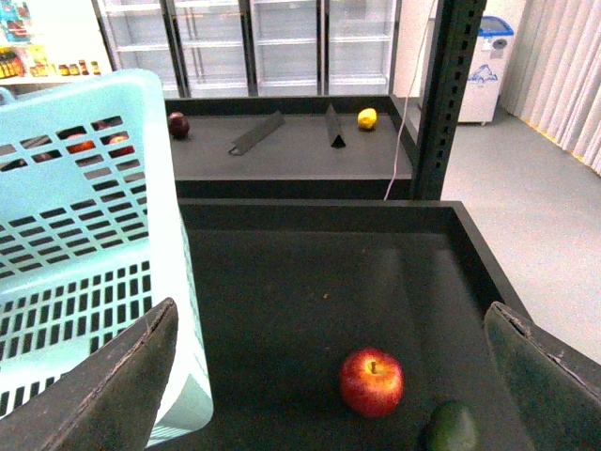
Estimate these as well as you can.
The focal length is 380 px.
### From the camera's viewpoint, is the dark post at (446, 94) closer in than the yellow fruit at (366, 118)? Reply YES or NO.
YES

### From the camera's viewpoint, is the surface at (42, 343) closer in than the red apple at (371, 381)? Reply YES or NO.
YES

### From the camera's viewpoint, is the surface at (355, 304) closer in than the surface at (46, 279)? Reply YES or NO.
NO

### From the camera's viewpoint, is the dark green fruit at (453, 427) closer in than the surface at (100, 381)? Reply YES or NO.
NO

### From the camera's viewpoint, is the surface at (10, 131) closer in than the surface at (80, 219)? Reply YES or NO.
YES

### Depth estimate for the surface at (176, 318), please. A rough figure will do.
around 10 cm

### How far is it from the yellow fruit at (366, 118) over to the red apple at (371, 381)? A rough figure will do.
around 107 cm

